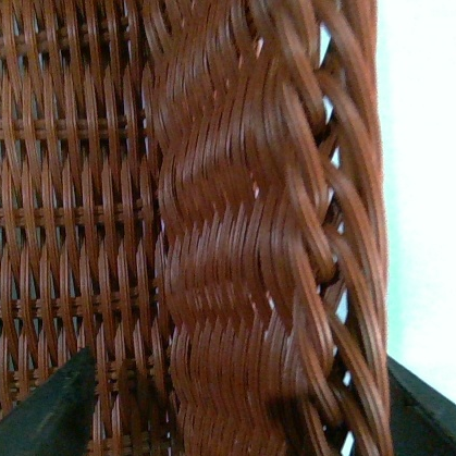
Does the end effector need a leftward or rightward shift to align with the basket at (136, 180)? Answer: Left.
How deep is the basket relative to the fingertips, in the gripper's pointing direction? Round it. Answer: Roughly 5 cm.
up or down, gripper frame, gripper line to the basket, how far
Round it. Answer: Up 3 cm.
